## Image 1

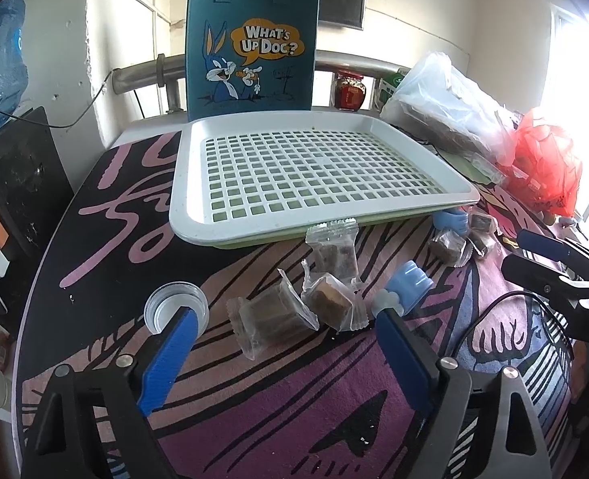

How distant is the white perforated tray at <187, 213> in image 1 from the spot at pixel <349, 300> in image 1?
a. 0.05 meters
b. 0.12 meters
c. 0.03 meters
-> b. 0.12 meters
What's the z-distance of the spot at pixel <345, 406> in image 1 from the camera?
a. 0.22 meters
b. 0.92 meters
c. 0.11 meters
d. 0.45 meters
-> c. 0.11 meters
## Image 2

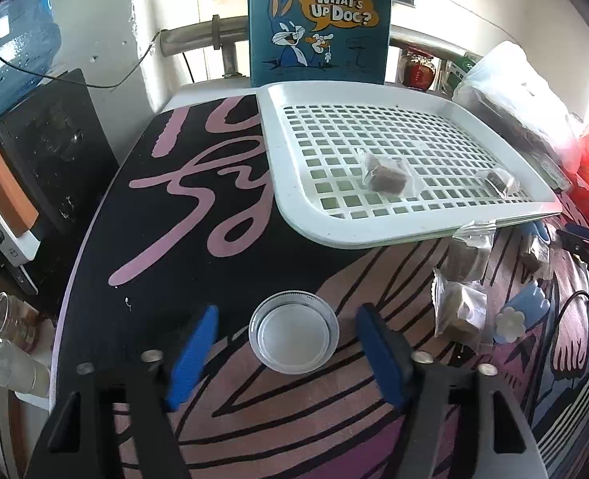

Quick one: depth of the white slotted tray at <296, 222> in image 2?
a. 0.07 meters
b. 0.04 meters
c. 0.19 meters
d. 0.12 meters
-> d. 0.12 meters
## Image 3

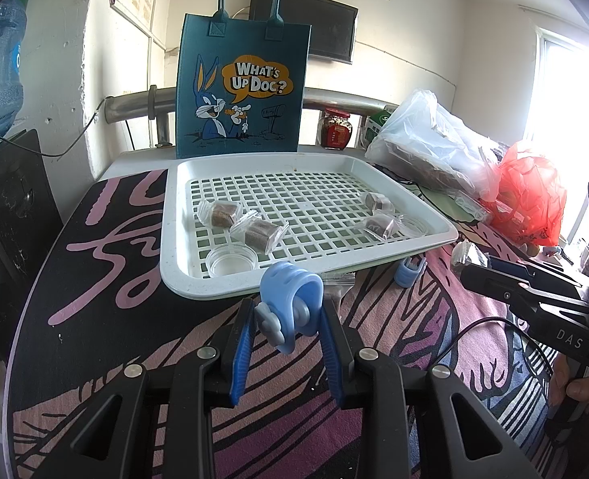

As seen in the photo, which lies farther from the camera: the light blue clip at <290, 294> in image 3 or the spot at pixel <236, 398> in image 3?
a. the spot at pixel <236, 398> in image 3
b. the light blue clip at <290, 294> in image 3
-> b. the light blue clip at <290, 294> in image 3
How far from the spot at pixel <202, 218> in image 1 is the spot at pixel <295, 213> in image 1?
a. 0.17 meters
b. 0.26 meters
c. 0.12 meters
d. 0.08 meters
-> d. 0.08 meters
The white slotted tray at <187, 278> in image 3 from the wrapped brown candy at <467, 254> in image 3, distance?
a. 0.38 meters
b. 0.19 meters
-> b. 0.19 meters
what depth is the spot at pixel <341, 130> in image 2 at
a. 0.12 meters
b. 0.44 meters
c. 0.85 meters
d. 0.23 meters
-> d. 0.23 meters
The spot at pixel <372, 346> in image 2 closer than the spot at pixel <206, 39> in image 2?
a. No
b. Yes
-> b. Yes
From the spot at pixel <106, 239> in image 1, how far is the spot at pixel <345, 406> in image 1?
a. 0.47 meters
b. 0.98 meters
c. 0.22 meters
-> c. 0.22 meters
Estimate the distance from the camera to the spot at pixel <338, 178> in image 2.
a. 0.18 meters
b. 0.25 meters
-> a. 0.18 meters
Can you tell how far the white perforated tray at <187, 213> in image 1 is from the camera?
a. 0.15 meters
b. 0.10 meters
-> a. 0.15 meters
